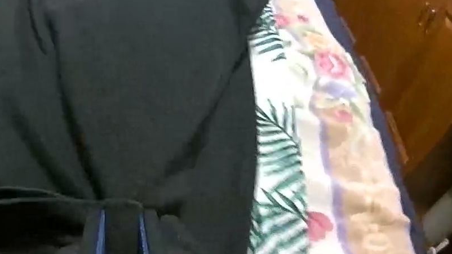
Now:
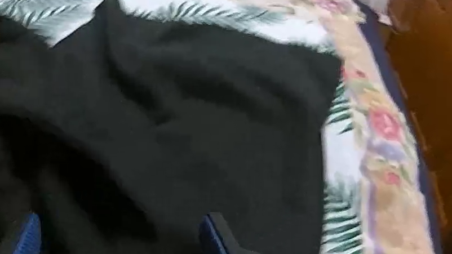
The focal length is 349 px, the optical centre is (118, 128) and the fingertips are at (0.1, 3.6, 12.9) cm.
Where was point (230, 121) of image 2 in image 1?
[154, 61]
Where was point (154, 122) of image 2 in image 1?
[75, 72]
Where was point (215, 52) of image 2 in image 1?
out of view
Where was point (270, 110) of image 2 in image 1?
[194, 44]
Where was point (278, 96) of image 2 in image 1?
[202, 30]
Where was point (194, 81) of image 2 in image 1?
[116, 26]
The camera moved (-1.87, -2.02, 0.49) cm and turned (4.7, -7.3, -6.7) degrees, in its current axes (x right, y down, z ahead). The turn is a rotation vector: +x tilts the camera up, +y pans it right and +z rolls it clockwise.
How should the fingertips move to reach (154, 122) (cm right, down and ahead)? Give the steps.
In image 1: (75, 72)
Lens distortion: small
Without the rotation = (75, 72) rotated by (-4.7, 7.3, 6.7) degrees = (125, 99)
Parallax in x = 125 − 154 = -29 px
Pixels from centre = 125 − 118 = 7 px
Depth = (focal length × move right − pixels from centre × move ahead) ÷ parallax = (349 × (-1.87) − 7 × 0.49) ÷ (-29) = (-652.63 − 3.43) ÷ (-29) = -656.06 ÷ (-29) = 22.6 cm
Right of the camera = (x − centre x) × depth ÷ focal length = (154 − 118) × 22.6 ÷ 349 = 2.3 cm
Down from the camera = (y − centre y) × depth ÷ focal length = (122 − 128) × 22.6 ÷ 349 = -0.4 cm
From the fingertips = (right, down, depth) − fingertips = (2.3, -0.4, 22.6) − (0.1, 3.6, 12.9) = (2.2, -4.0, 9.7) cm
If I closed now, would that point be between the fingertips? no
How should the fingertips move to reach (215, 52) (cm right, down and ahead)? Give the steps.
In image 1: out of view, so can't triangulate
Depth by eye ≈ 27.6 cm
Right of the camera ≈ 8.0 cm
Down from the camera ≈ -6.3 cm
From the fingertips = (right, down, depth) − fingertips = (8.0, -6.3, 27.6) − (0.1, 3.6, 12.9) = (7.9, -9.9, 14.7) cm
If I closed now, would that point be between the fingertips? no
